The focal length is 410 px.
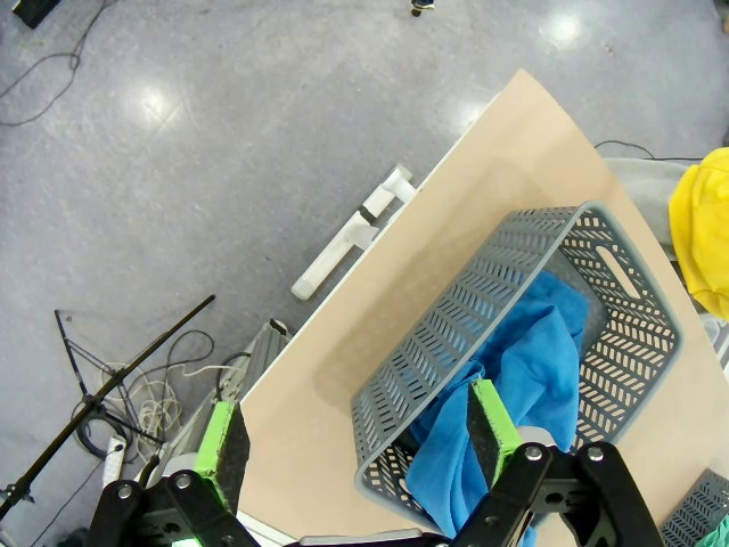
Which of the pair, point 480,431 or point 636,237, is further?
point 636,237

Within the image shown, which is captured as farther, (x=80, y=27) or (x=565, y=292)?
(x=80, y=27)

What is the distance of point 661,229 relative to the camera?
64.1cm

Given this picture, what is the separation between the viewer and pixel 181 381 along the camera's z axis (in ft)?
4.147

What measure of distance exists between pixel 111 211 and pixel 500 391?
125.2 cm

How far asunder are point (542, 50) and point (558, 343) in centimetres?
137.5

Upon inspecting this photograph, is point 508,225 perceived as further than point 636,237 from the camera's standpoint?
No

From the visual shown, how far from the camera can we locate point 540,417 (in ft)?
1.097

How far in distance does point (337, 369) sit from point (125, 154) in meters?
1.104

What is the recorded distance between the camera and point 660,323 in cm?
35.5

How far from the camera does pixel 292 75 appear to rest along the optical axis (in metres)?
1.148

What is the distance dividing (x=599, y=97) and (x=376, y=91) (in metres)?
0.904

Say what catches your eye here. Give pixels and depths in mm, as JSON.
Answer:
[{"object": "shirt", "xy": [535, 376], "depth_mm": 333}]

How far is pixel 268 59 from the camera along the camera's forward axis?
3.696 ft

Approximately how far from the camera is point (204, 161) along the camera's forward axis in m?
1.153

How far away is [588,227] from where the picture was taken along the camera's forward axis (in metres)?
0.330

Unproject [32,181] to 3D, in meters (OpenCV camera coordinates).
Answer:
(-1.125, -0.321, 1.045)

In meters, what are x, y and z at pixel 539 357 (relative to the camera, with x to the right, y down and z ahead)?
(0.152, 0.070, 0.331)
